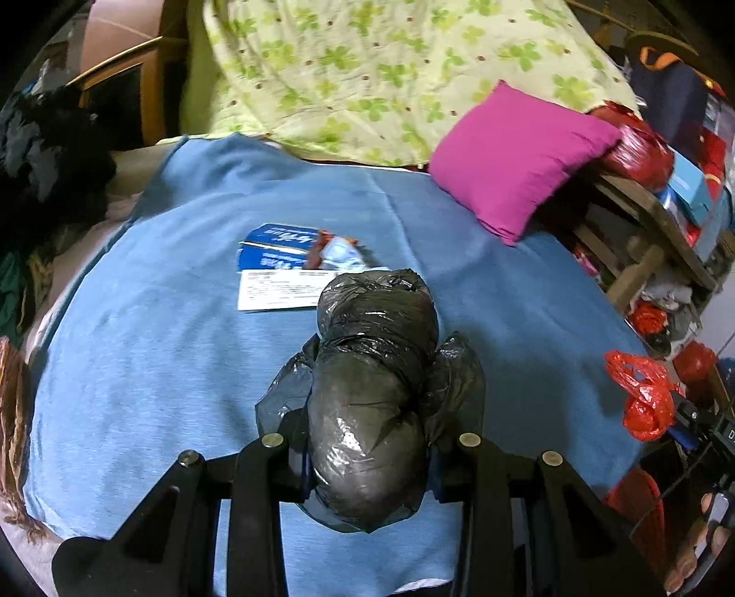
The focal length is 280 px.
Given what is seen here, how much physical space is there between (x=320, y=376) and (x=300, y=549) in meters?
0.153

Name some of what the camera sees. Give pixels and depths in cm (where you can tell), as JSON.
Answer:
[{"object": "red bag", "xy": [641, 394]}, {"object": "bulging black plastic bag", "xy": [375, 391], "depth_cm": 8.1}, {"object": "green flowered quilt", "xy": [367, 77], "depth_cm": 67.8}, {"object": "blue bed sheet", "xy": [183, 367], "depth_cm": 21.7}, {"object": "magenta pillow", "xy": [519, 160], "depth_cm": 41.6}]

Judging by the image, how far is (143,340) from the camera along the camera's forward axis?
223 mm

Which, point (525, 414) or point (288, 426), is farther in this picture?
point (525, 414)

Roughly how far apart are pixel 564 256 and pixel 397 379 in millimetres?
634

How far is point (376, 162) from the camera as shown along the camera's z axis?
0.739 metres

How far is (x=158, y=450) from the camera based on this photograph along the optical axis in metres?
0.164

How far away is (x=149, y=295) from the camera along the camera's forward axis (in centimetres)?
26.3

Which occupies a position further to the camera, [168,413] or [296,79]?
[296,79]

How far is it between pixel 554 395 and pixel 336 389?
28.7cm

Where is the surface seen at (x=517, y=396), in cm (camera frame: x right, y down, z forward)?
(15.1, 8.1, 24.8)

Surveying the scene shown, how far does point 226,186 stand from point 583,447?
2.332 feet

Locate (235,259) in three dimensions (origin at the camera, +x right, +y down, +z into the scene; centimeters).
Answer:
(-16.9, -7.2, 33.1)

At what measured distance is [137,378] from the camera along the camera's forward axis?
0.643 feet

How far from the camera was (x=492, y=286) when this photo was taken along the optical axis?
36.6cm

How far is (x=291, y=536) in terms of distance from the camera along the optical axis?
14.5 cm

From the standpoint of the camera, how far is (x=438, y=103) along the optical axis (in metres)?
0.692

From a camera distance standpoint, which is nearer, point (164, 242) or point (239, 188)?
point (164, 242)
